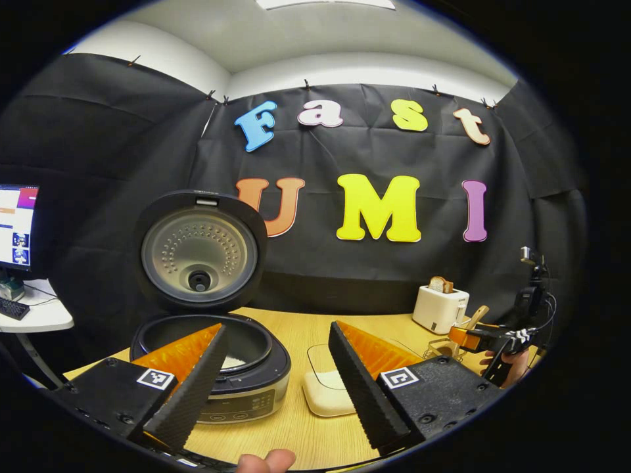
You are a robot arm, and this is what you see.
- depth of the rice cooker near (255, 383): 15.1 centimeters
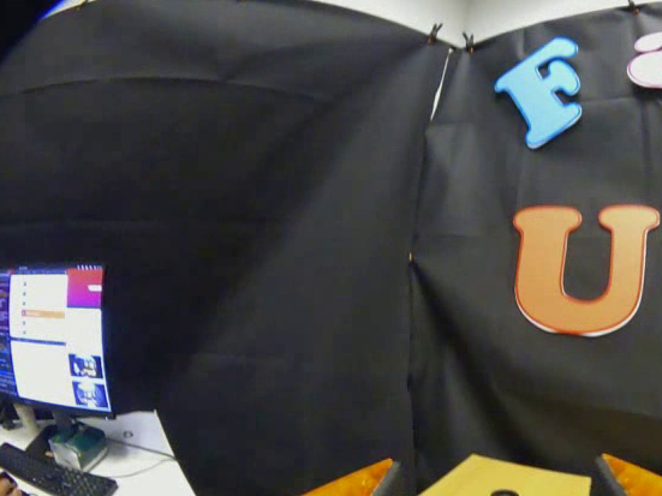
- depth of the spot at pixel (564, 45): 68.9 centimeters
